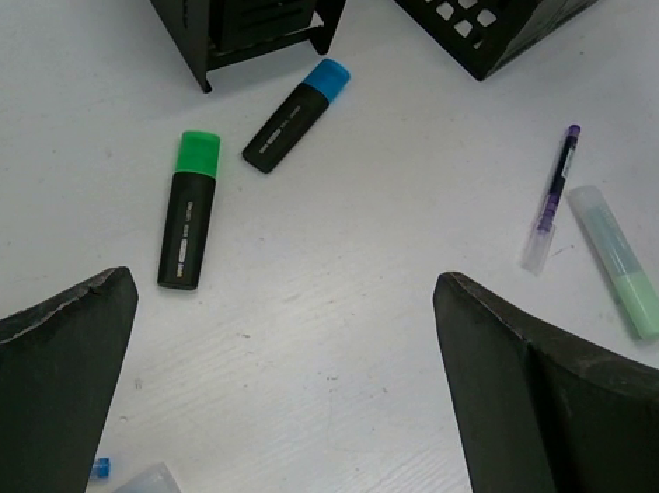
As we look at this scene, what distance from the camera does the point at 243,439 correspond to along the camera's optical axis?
30.9cm

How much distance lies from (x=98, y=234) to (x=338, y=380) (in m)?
0.171

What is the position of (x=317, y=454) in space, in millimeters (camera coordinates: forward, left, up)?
(315, 7, -117)

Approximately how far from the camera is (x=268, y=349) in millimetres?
331

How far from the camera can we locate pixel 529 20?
0.399 meters

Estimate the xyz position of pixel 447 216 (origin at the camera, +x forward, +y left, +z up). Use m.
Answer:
(0.398, -0.084, 0.022)

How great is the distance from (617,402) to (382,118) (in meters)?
0.371

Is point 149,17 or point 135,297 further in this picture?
point 149,17

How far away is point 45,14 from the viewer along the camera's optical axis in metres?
0.382

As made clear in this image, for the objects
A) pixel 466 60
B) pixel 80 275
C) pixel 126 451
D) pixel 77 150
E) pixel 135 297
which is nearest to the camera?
pixel 135 297

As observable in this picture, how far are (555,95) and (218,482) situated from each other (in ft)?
1.313

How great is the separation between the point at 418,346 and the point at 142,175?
0.210 m

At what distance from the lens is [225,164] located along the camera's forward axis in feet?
1.218

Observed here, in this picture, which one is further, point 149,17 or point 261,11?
point 149,17

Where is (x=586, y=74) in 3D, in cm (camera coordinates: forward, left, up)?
(49.1, -22.8, 15.3)

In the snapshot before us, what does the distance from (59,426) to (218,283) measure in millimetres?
233

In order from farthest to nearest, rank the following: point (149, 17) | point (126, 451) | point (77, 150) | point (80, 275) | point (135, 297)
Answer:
1. point (149, 17)
2. point (77, 150)
3. point (80, 275)
4. point (126, 451)
5. point (135, 297)

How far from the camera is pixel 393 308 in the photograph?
0.361 m

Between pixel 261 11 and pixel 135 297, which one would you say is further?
pixel 261 11

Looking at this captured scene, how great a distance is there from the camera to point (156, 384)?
308 millimetres

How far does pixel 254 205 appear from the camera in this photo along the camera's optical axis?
365 mm

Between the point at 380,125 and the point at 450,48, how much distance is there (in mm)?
107

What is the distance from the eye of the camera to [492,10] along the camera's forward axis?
41.5 cm
